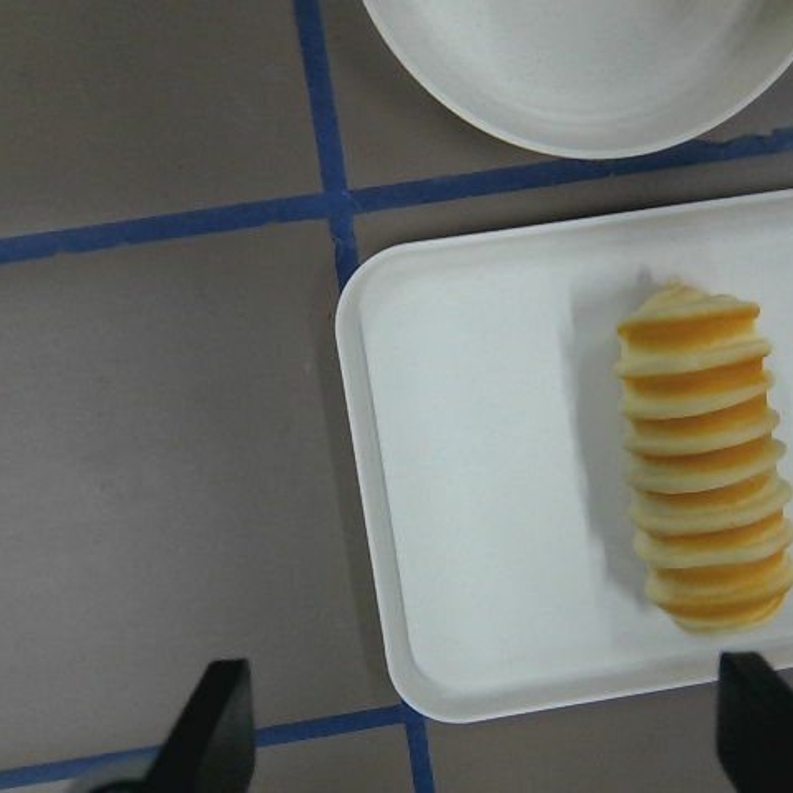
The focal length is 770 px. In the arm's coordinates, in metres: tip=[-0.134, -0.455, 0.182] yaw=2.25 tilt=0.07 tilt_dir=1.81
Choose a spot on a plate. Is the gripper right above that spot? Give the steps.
Plate: pixel (479, 346)
Going straight down, the gripper lands at: (422, 466)
Error right in the picture ~ 0.027 m
Error up in the picture ~ 0.054 m
Picture right, in the arm's axes = (cos(yaw), sin(yaw)) = (cos(2.25), sin(2.25)) = (-0.628, 0.778)
Picture up, in the arm's axes = (-sin(yaw), cos(yaw)) = (-0.778, -0.628)
Move = error right * picture right + error up * picture up = 0.027 * (-0.628, 0.778) + 0.054 * (-0.778, -0.628) = (-0.059, -0.013) m
Goal = tip + move = (-0.134, -0.455) + (-0.059, -0.013) = (-0.193, -0.468) m
Distance to move = sqrt((-0.059)**2 + (-0.013)**2) = 0.060 m
Lined up (within 0.02 m)? 0.060 >= 0.02, so no
